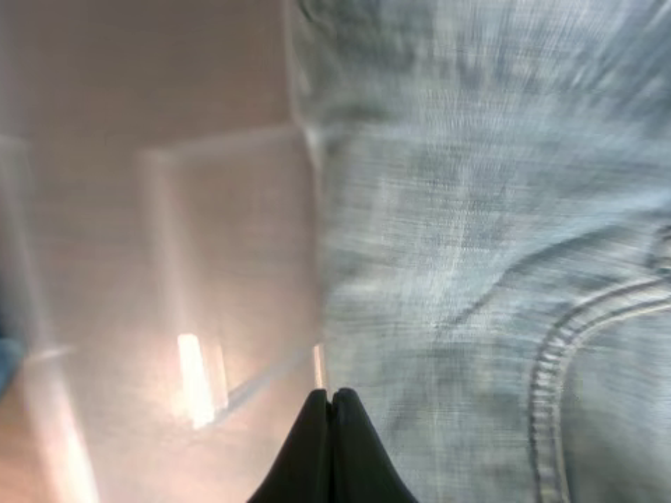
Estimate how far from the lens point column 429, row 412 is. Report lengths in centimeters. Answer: 17.3 cm
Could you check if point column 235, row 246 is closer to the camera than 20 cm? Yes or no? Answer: no
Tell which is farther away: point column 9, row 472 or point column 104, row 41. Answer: point column 9, row 472
